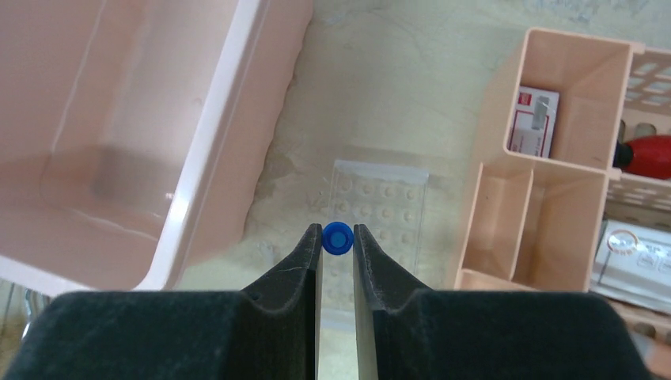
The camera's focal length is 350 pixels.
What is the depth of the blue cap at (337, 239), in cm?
13.8
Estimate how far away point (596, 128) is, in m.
0.227
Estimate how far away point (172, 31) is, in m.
0.335
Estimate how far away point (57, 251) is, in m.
0.204
